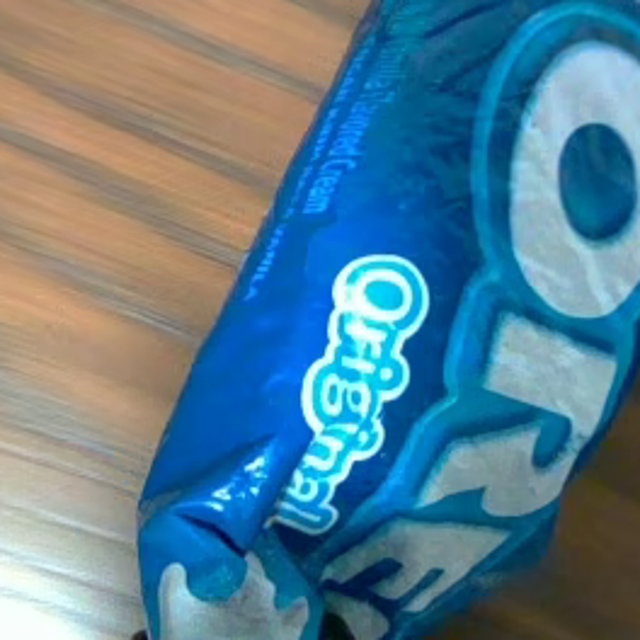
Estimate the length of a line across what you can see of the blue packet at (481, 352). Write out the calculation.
True size ≈ 4.1 cm
Endpoints: (268, 219), (604, 430)
Apparent size = sqrt((604 - 268)^2 + (430 - 219)^2) = 397 px
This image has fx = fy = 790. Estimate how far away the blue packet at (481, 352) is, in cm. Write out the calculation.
Depth = focal length * true size / apparent size = 790 * 4.1 / 397 = 8.2 cm
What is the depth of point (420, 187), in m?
0.074
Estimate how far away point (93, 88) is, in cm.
11.8
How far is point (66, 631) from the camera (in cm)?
11.4
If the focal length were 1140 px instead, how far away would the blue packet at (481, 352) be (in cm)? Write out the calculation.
Depth = focal length * true size / apparent size = 1140 * 4.1 / 397 = 11.8 cm
